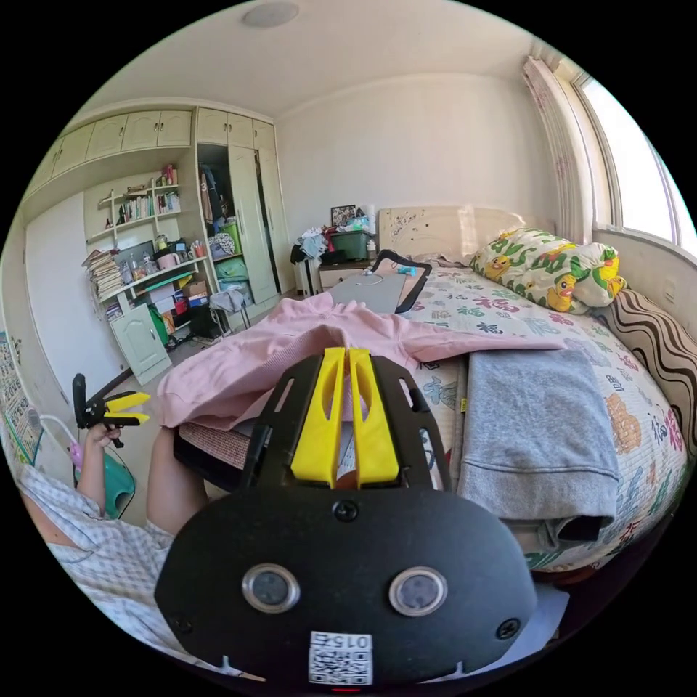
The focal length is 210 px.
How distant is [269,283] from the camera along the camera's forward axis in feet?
8.53

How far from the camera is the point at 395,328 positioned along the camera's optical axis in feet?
1.92

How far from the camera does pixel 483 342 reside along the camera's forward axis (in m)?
0.37

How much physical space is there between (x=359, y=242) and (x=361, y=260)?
0.662ft

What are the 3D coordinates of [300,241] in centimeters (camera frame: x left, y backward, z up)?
(50.8, -207.3, 125.2)

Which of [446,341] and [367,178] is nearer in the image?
[446,341]

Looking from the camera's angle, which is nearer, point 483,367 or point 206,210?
point 483,367

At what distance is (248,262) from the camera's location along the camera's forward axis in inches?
88.65

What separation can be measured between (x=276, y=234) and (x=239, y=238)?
576 mm

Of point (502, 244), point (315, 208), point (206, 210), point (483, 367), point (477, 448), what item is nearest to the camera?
point (477, 448)

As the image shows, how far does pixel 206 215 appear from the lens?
1.62 meters

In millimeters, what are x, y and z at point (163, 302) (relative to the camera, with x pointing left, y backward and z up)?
(1943, -1639, 547)

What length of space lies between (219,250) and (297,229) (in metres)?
1.15

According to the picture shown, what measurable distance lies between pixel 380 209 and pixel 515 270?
175.1 centimetres

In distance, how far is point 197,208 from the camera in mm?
1510

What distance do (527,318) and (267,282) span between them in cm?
276.0

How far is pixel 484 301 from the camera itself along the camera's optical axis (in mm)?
780

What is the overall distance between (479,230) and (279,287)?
259.6 cm

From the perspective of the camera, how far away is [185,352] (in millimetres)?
1852

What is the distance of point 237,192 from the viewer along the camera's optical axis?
181.6cm

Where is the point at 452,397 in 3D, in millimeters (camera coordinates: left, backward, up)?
(-202, -357, -83)

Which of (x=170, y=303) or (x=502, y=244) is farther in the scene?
(x=170, y=303)

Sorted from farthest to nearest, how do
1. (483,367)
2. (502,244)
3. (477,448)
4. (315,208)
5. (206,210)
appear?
(315,208), (206,210), (502,244), (483,367), (477,448)
